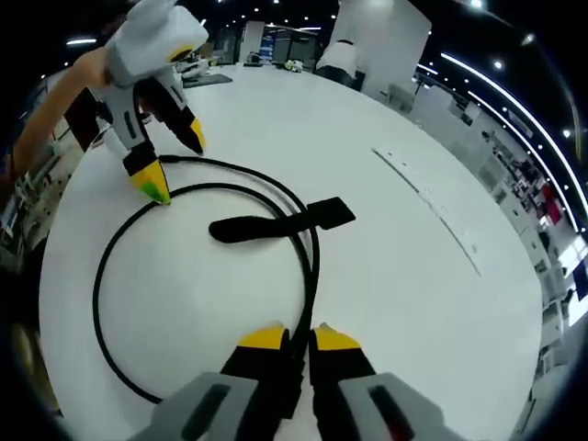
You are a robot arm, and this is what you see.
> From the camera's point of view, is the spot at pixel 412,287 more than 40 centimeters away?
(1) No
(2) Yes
(1) No
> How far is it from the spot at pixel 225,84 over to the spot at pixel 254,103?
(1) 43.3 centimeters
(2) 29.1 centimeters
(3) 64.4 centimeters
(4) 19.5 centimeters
(2) 29.1 centimeters
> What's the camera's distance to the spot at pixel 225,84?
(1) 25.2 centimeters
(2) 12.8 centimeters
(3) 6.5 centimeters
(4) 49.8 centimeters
(4) 49.8 centimeters
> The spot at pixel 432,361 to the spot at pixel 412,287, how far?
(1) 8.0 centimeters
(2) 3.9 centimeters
(1) 8.0 centimeters
